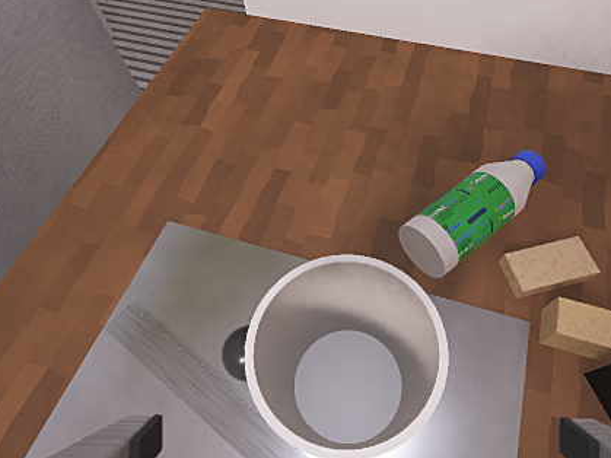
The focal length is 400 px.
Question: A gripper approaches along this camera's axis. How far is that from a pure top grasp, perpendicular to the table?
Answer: Roughly 31°

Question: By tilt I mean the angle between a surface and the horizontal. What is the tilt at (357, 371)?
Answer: Roughly 0°

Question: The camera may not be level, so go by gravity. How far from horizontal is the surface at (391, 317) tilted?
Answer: Roughly 87°

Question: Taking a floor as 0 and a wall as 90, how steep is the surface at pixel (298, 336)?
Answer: Roughly 87°

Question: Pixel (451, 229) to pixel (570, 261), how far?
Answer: Roughly 11cm

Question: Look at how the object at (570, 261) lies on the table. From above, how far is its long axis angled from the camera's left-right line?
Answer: Roughly 12°

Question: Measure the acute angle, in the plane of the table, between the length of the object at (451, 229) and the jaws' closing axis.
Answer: Roughly 39°

